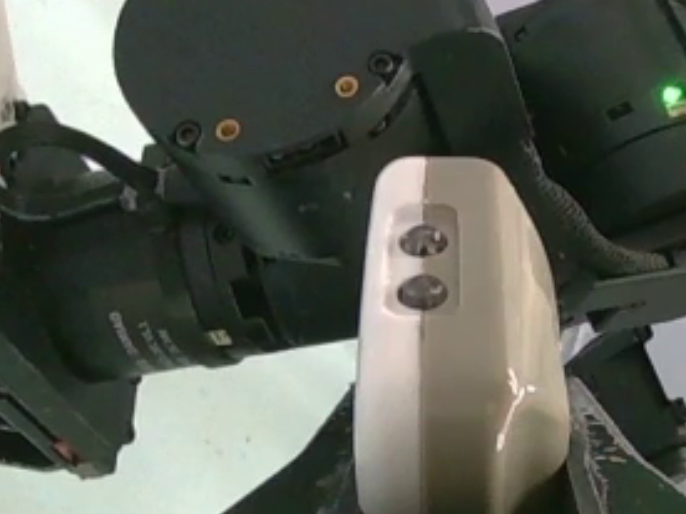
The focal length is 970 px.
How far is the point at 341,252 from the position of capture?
0.668ft

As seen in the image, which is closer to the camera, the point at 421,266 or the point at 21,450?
the point at 421,266

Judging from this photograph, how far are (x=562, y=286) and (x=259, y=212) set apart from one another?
81mm

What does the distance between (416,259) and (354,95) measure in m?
0.07

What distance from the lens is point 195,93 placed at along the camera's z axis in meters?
0.17

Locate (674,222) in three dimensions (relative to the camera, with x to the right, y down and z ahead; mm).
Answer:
(82, -9, 230)

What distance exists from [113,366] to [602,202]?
133 millimetres

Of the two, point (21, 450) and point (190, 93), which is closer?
point (190, 93)

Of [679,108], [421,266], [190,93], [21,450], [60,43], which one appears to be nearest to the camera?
[421,266]

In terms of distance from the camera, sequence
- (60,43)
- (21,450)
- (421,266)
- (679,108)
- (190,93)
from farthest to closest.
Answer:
(60,43), (21,450), (679,108), (190,93), (421,266)

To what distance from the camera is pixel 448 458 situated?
9.1 centimetres

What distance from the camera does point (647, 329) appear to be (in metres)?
0.50

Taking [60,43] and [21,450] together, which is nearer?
[21,450]

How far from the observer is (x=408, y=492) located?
9.2 cm

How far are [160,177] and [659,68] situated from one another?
0.418ft

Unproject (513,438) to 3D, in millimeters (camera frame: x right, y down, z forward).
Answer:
(16, 17, 92)

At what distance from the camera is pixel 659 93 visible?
9.04 inches

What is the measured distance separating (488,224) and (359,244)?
93mm

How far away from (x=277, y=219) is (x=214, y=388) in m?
0.29

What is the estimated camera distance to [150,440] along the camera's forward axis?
420mm

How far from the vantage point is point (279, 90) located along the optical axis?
6.72 inches

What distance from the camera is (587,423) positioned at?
4.55 inches

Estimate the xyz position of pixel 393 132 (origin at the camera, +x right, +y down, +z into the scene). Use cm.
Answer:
(1.0, -2.3, 17.8)
